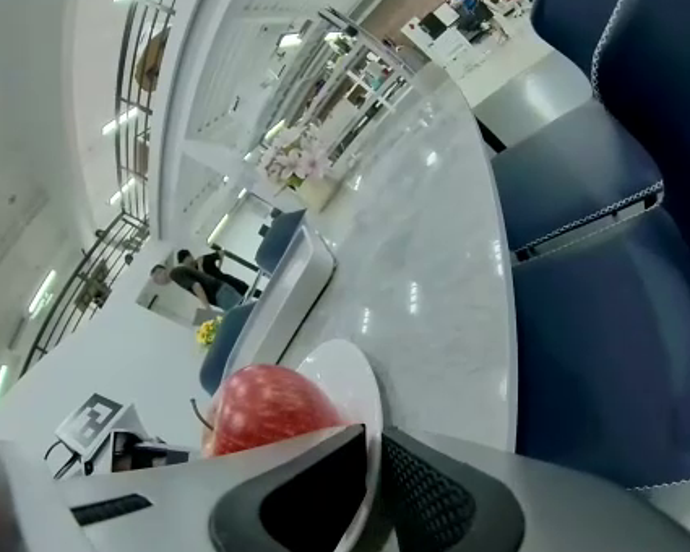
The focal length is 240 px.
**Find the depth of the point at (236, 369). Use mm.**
509 mm

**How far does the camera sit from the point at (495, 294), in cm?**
9.5 cm

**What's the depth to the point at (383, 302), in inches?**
6.6 in

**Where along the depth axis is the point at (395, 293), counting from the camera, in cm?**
16.3 cm

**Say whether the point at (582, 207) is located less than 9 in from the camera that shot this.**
No

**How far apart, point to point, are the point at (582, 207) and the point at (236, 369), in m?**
0.777 m

